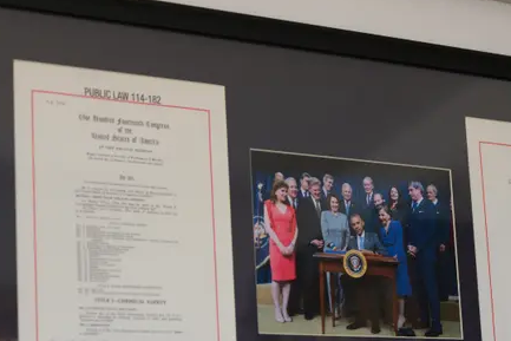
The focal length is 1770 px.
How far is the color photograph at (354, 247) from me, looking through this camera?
2.04 meters.

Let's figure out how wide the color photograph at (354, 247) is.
0.26 meters.

